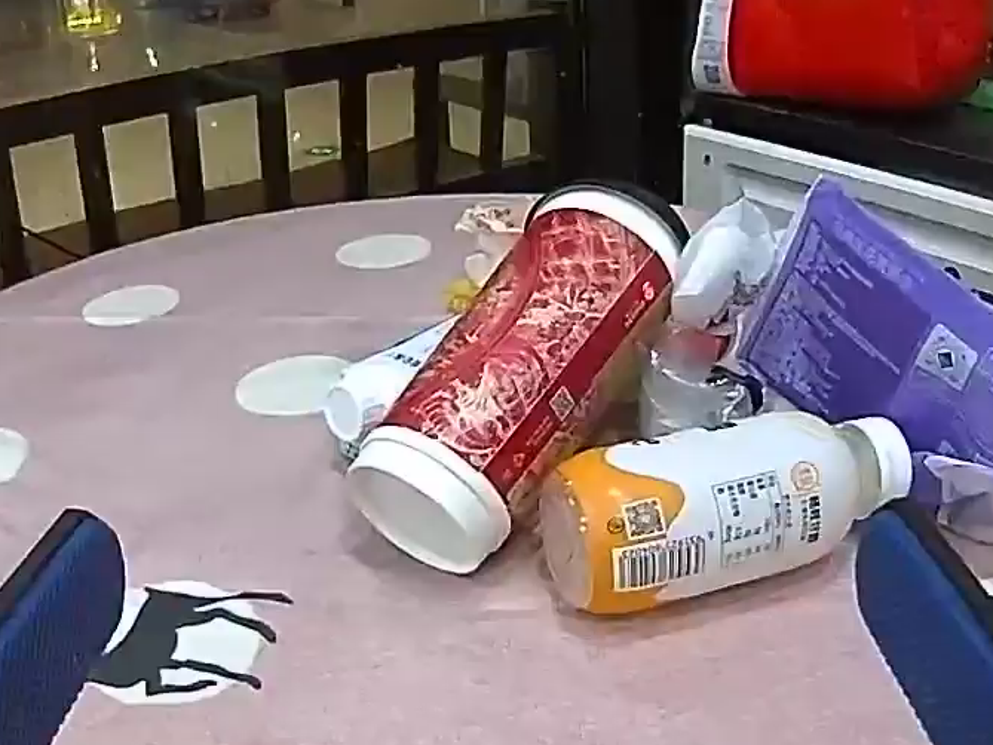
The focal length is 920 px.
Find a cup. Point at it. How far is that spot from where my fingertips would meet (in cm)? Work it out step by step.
Where the fingertips would meet: pixel (492, 493), depth ≈ 13.1 cm
Cup: pixel (509, 394), depth ≈ 33.2 cm
Ahead = object depth - fingertip depth = 33.2 - 13.1 = 20.1 cm
Right of the fingertips ≈ 0.6 cm
Down from the fingertips ≈ 1.6 cm
Straight-line distance = sqrt(ahead^2 + right^2 + down^2) = sqrt(20.1^2 + 0.6^2 + 1.6^2) = 20.2 cm
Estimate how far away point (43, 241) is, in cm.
116.5
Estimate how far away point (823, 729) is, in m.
0.250
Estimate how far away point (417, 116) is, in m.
1.486
